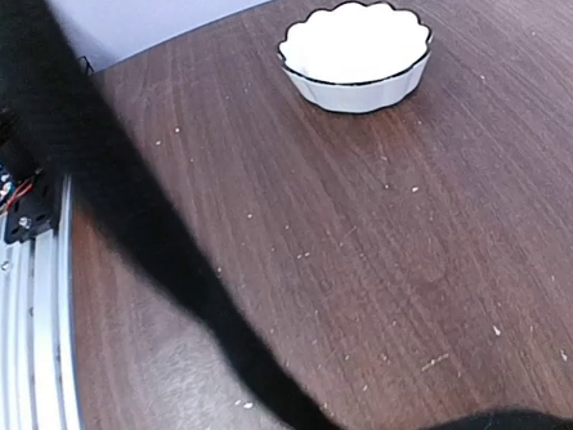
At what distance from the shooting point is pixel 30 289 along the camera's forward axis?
348mm

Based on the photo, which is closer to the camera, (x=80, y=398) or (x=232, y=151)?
(x=80, y=398)

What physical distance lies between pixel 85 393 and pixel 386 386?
8.44 inches

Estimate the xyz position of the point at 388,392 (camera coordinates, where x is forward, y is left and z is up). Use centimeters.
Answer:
(23.9, -5.9, -10.5)

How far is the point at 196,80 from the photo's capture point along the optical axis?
0.46m

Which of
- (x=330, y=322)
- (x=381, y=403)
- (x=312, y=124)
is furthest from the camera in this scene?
(x=312, y=124)

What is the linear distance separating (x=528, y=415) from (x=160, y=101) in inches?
17.40

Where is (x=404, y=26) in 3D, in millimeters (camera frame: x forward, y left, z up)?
(378, -109, 180)

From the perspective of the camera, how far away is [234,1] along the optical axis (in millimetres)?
559

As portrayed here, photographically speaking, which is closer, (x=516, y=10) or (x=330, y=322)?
(x=330, y=322)

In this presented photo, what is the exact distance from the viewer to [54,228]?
1.256 ft

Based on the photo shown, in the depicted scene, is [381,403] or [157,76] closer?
[381,403]

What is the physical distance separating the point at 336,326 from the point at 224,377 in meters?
0.08

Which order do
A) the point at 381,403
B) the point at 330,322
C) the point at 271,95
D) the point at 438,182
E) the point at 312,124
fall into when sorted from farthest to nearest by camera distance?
1. the point at 271,95
2. the point at 312,124
3. the point at 438,182
4. the point at 330,322
5. the point at 381,403

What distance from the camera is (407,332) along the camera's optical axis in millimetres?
257

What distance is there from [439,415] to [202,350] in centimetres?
15.8

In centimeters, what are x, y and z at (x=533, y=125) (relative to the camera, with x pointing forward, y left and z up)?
(32.5, -20.9, 7.8)

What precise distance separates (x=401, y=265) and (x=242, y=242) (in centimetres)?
11.7

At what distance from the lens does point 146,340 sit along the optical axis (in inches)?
11.66

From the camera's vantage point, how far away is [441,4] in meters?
0.46

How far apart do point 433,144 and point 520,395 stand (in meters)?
0.20

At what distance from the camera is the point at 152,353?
28.9cm

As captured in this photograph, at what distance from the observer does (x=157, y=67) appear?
0.50 metres
